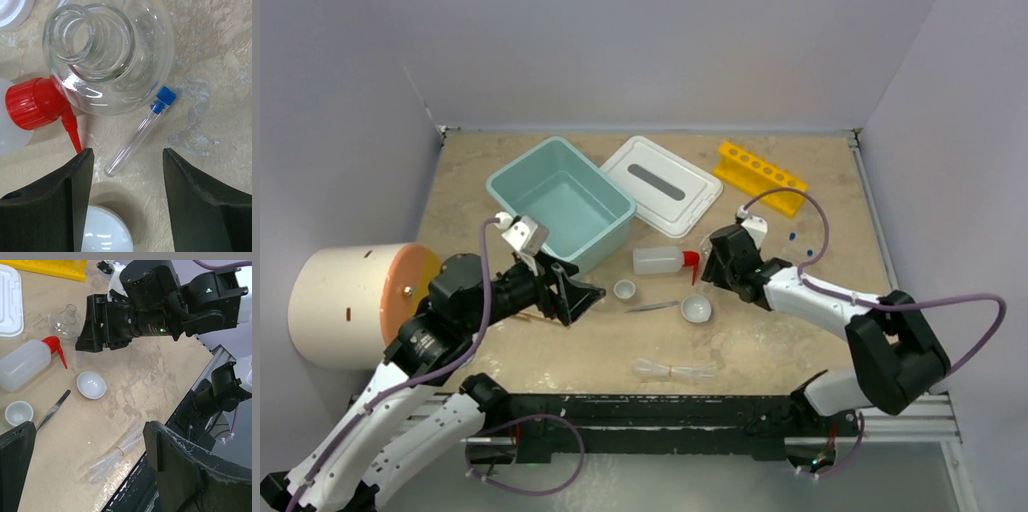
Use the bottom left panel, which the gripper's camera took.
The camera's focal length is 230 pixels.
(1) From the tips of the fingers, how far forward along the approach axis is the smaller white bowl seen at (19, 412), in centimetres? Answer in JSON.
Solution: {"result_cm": 14.7}
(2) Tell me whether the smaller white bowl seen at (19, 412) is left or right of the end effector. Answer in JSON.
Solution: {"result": "left"}
